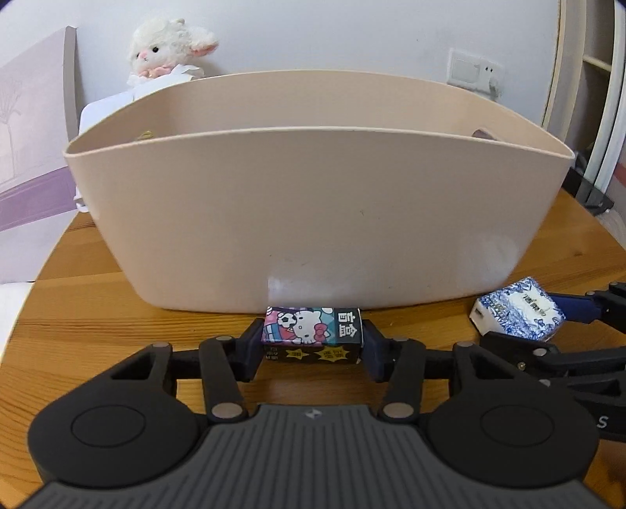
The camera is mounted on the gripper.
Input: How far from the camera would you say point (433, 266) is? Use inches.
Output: 5.7 inches.
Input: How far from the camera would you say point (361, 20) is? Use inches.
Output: 17.0 inches.
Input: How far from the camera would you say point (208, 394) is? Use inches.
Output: 2.6 inches.
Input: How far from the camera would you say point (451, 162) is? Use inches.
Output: 3.9 inches.
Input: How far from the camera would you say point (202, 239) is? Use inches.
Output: 4.8 inches.
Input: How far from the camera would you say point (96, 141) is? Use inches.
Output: 5.2 inches.
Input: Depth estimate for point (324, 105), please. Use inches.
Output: 10.5 inches.
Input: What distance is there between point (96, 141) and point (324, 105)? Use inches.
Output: 8.4 inches.
